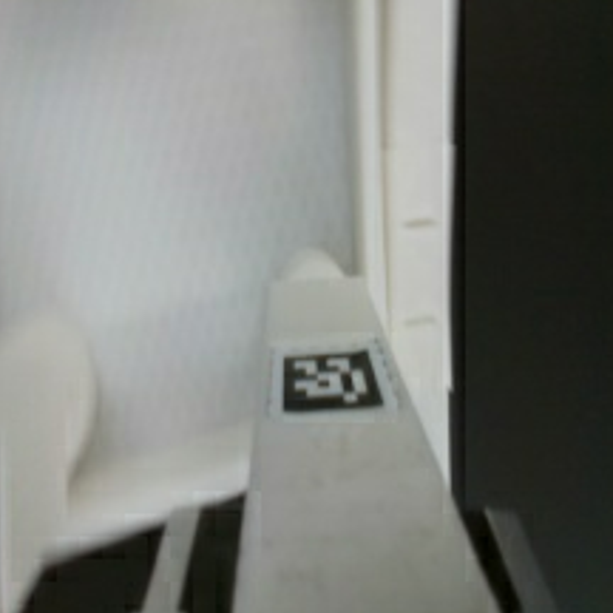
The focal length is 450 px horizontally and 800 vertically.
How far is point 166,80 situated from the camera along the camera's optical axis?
169 mm

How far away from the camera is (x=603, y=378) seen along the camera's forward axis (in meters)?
0.198

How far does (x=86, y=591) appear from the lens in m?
0.188

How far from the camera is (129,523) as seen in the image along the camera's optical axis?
157 mm

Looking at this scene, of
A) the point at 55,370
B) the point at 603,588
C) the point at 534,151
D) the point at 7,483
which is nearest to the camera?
the point at 7,483

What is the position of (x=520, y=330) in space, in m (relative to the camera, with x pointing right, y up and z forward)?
(0.092, -0.006, 0.192)

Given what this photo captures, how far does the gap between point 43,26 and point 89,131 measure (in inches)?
1.00

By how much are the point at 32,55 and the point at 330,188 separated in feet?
0.370

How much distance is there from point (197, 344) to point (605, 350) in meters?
0.176

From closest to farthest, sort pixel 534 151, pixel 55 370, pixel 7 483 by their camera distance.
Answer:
pixel 7 483 → pixel 55 370 → pixel 534 151

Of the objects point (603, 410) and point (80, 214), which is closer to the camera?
point (80, 214)

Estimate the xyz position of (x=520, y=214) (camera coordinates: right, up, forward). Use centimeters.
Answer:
(8.9, 2.2, 18.7)

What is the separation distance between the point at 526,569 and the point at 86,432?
15.6 centimetres

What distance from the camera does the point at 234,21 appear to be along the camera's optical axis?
0.551ft

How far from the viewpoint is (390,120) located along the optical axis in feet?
0.495

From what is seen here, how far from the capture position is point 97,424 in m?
0.180

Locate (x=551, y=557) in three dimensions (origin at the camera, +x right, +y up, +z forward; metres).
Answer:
(0.112, -0.065, 0.205)

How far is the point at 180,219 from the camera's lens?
0.174 meters

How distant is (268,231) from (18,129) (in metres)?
0.094

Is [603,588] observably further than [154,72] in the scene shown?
Yes

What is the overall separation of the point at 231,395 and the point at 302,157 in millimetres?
61

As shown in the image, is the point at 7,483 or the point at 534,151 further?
the point at 534,151

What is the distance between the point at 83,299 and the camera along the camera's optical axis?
0.572 feet
